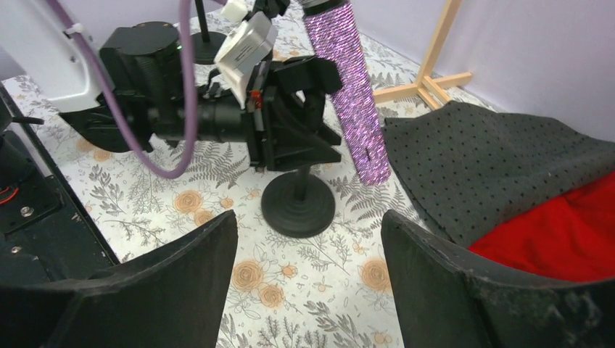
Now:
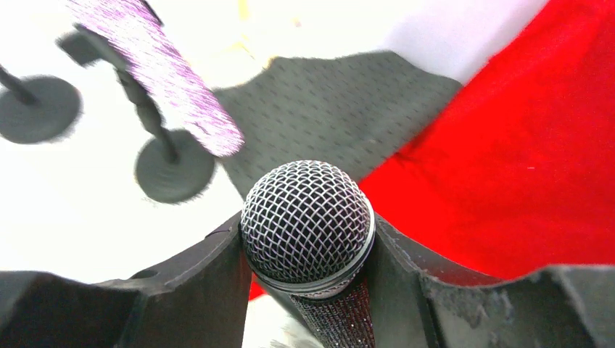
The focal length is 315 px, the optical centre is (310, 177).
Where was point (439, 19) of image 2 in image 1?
out of view
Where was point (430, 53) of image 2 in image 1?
[599, 121]
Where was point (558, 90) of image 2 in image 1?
out of view
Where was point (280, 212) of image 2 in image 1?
moved
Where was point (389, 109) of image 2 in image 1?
[555, 159]
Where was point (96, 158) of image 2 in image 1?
hidden
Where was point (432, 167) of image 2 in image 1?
[613, 212]
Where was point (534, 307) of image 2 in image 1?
on the gripper
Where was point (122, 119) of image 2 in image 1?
hidden
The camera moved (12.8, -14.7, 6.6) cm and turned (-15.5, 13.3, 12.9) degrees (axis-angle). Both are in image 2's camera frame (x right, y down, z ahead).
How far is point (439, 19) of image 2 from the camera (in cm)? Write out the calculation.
Match in image 1: out of view, so can't triangulate
Depth by eye: about 47.7 cm
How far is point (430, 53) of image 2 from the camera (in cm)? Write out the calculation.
Match in image 1: (599, 121)
Lens distortion: small
Corrected for the turn = (599, 121) rotated by (15.5, -13.3, -12.9) degrees = (482, -10)
Disparity in y = -10 - 53 = -63 px
Pixels from centre = -10 - 177 = -187 px
Depth = (focal length * move down - pixels from centre * move ahead) / disparity = (315 * (-14.7) - (-187) * 6.6) / (-63) = (-4630.5 - (-1234.2)) / (-63) = -3396.3 / (-63) = 53.9 cm
